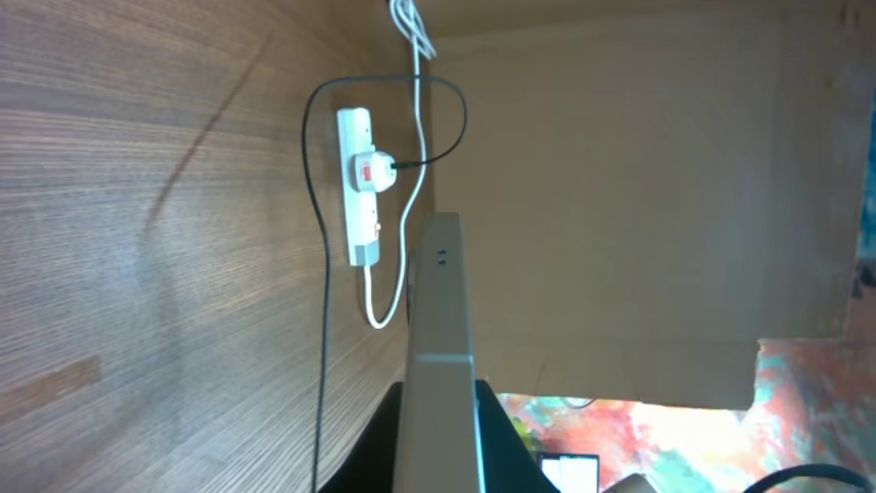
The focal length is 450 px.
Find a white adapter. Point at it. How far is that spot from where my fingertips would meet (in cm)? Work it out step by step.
Where the fingertips would meet: pixel (434, 404), depth ≈ 9.5 cm
White adapter: pixel (366, 163), depth ≈ 54.5 cm
Forward = object depth - fingertip depth = 54.5 - 9.5 = 45.0 cm
Right of the fingertips ≈ -8.9 cm
Down from the fingertips ≈ -13.7 cm
Total distance = √(forward² + right² + down²) = √(45.0² + (-8.9)² + (-13.7)²) = 47.9 cm
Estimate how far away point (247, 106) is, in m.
0.395
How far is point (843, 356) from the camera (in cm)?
210.2
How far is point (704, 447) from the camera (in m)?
2.365
